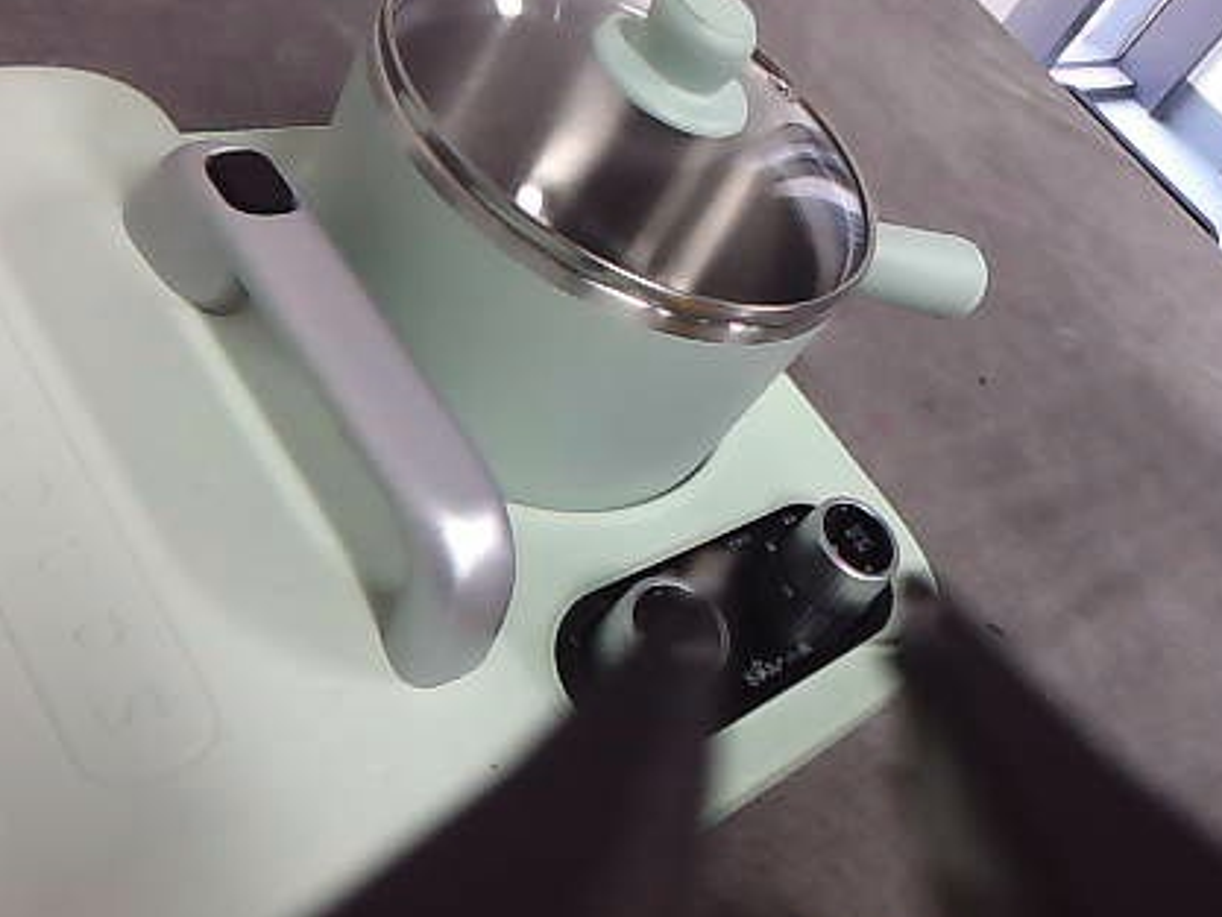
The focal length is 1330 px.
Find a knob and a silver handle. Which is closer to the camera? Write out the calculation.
Knob: at (836, 552), depth ≈ 41.2 cm
Silver handle: at (212, 215), depth ≈ 30.4 cm
Depths: 30.4 < 41.2
Answer: silver handle
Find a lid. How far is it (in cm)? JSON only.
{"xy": [590, 106], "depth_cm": 36.7}
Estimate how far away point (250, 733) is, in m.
0.263
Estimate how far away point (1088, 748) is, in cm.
8.9
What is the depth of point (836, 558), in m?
0.410
